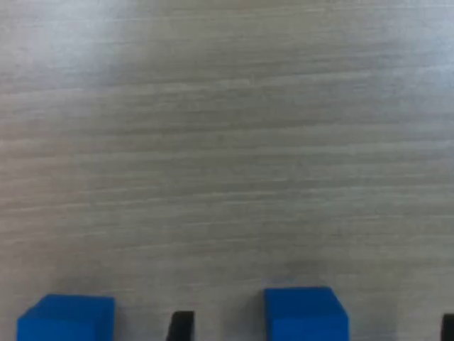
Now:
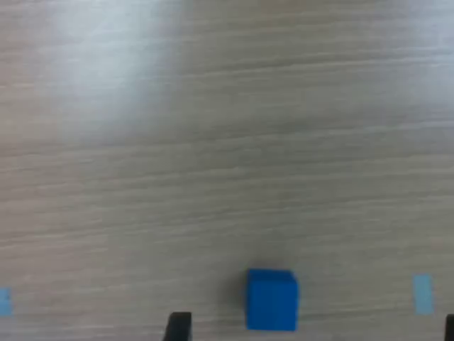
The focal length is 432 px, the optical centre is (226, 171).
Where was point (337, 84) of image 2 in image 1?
[176, 13]
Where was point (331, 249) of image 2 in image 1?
[173, 265]
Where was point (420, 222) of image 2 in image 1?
[305, 225]
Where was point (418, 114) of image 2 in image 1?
[300, 61]
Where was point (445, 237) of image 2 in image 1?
[343, 249]
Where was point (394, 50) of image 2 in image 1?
out of view
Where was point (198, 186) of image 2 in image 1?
out of view
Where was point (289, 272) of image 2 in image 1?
[106, 299]
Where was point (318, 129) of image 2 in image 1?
[150, 83]
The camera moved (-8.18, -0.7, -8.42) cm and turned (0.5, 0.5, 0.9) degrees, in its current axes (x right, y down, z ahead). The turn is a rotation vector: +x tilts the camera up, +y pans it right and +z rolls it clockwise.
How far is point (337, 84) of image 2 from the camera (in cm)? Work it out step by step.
In image 1: (176, 13)
Lens distortion: small
Corrected for the turn = (176, 13) rotated by (-0.5, -0.5, -0.9) degrees = (170, 18)
Disparity in x = 170 − 337 = -167 px
Pixels from centre = 170 − 226 = -56 px
Depth = (focal length × move right − pixels from centre × move ahead) ÷ disparity = (432 × (-8.18) − (-56) × (-8.42)) ÷ (-167) = (-3533.76 − 471.52) ÷ (-167) = -4005.28 ÷ (-167) = 24.0 cm
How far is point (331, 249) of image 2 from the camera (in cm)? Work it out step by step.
In image 1: (173, 265)
Lens distortion: small
Corrected for the turn = (173, 265) rotated by (-0.5, -0.5, -0.9) degrees = (171, 270)
Disparity in x = 171 − 331 = -160 px
Pixels from centre = 171 − 226 = -55 px
Depth = (focal length × move right − pixels from centre × move ahead) ÷ disparity = (432 × (-8.18) − (-55) × (-8.42)) ÷ (-160) = (-3533.76 − 463.1) ÷ (-160) = -3996.86 ÷ (-160) = 25.0 cm
